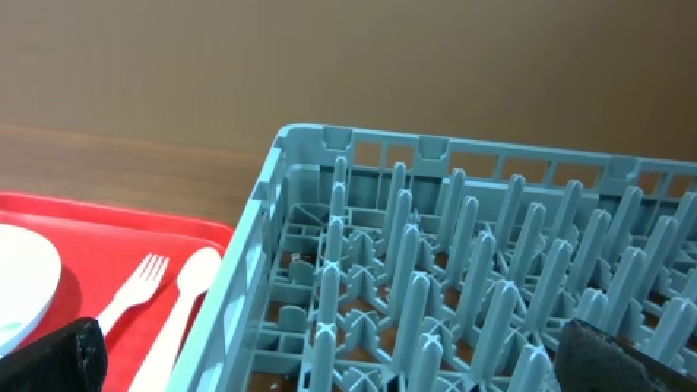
Prompt: What's the distance from my viewpoint to the point at (50, 220)? A rough figure will do. Spell it out.
Response: four hundred forty-four millimetres

Prompt: If you measured straight from the point at (497, 133) to the point at (686, 258) with a ruler, what would you get? A rough figure will do. Spell it out.
Response: two hundred thirty-four millimetres

Prompt: Checking: how far is the point at (206, 369) from my camera right now? A rough figure will do. Spell it out.
Response: two hundred eighteen millimetres

Prompt: Range to the point at (325, 166)? A rough figure will do. Spell it out.
Response: four hundred seventy-nine millimetres

Prompt: 800 millimetres: is the point at (686, 258) farther than that from the camera?
Response: no

Prompt: Can you tell if the point at (497, 133) is more than 1000 millimetres away from the camera?
Response: no

